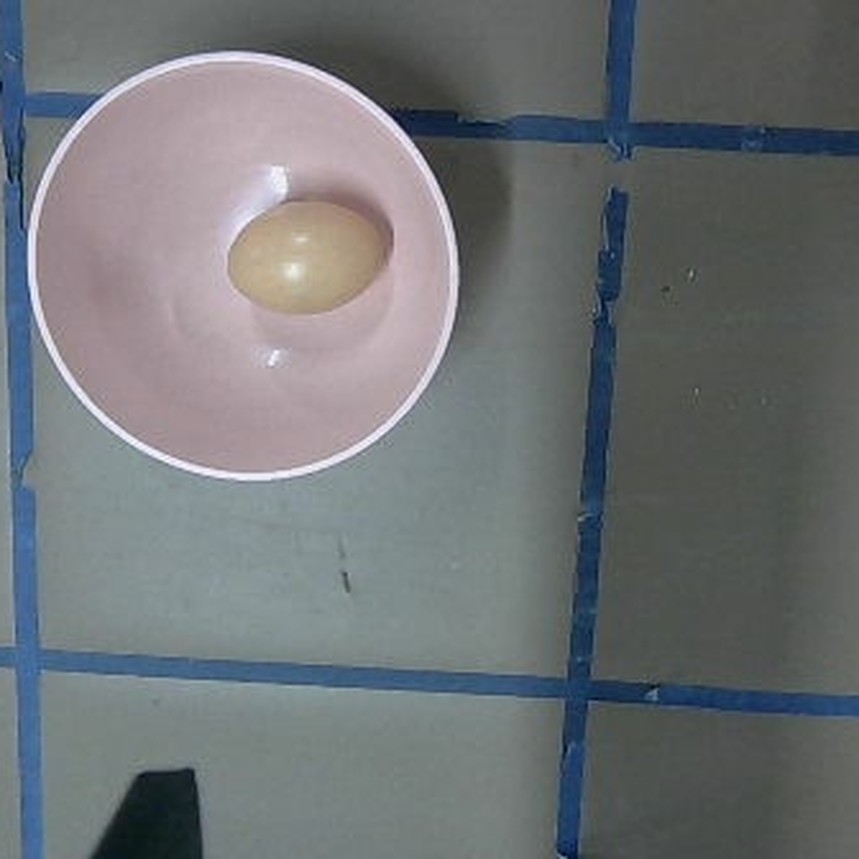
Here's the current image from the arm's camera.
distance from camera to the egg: 44 centimetres.
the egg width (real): 6 centimetres.
